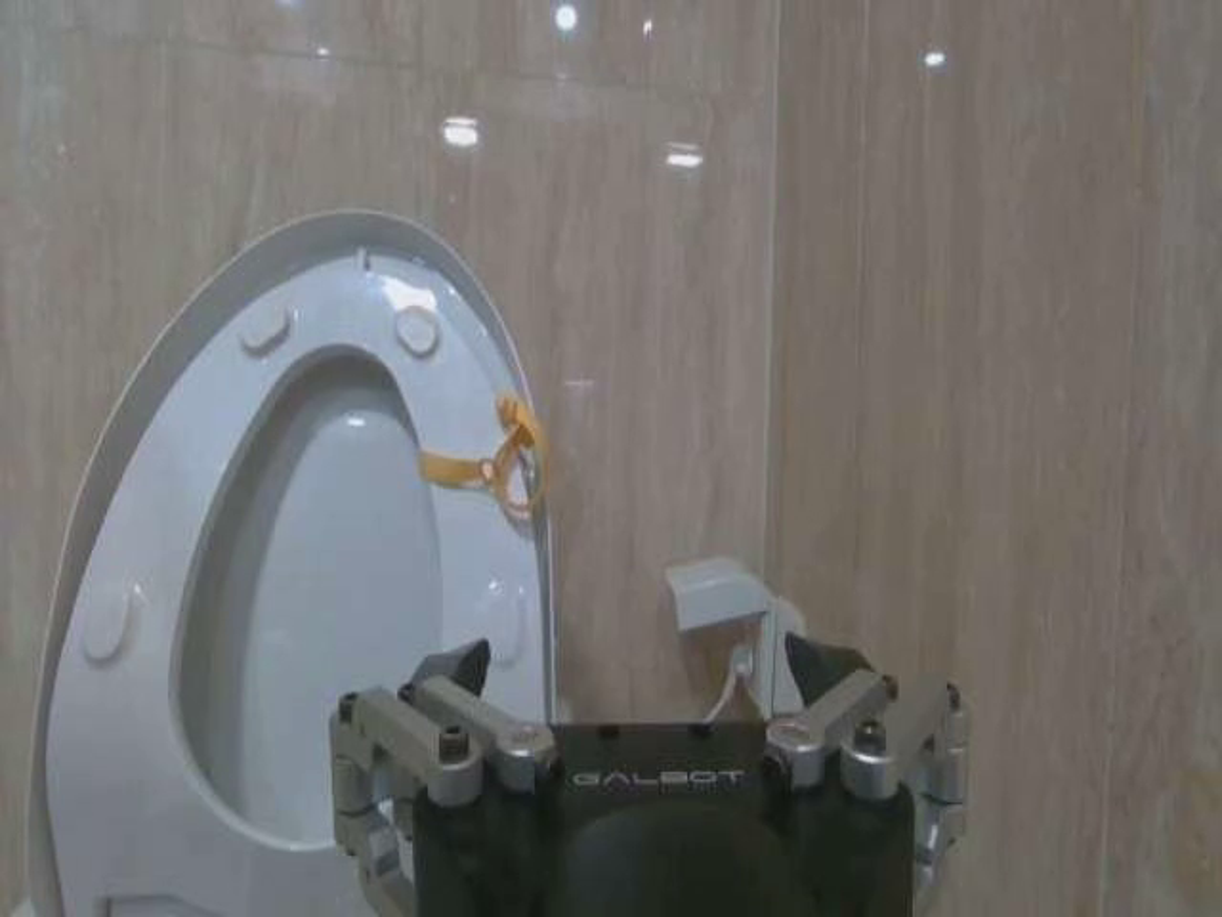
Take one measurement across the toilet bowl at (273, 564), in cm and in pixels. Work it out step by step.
True size: about 35.5 cm
Opposite edges: (62, 564), (548, 564)
Size in pixels = 548 - 62 = 486 px
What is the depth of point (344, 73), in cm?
80.2
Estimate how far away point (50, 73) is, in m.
0.783
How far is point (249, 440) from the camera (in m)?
0.494
